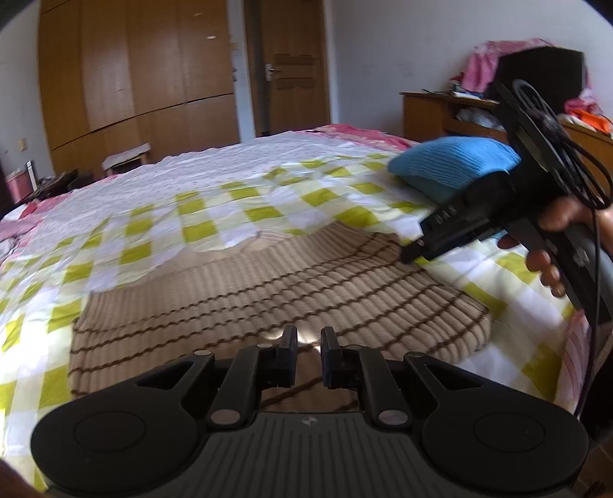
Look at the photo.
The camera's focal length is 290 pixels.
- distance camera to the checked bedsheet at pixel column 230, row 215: 479 mm.
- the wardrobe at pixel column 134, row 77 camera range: 1559 mm.
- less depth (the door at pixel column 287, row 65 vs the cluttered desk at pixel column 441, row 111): The cluttered desk.
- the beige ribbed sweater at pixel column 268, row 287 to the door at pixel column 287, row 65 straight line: 2970 mm.
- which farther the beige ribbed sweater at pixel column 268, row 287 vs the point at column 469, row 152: The point at column 469, row 152.
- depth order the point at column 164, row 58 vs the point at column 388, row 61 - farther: The point at column 388, row 61.
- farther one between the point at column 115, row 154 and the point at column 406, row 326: The point at column 115, row 154.
